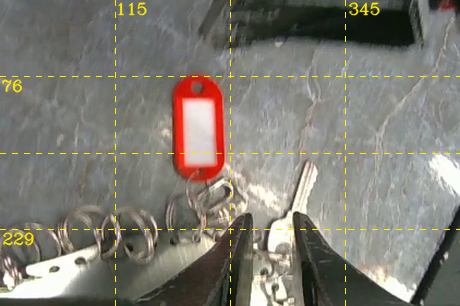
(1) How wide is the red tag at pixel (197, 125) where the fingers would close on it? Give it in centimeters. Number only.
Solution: 2.3
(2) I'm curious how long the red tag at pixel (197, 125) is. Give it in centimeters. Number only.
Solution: 4.9
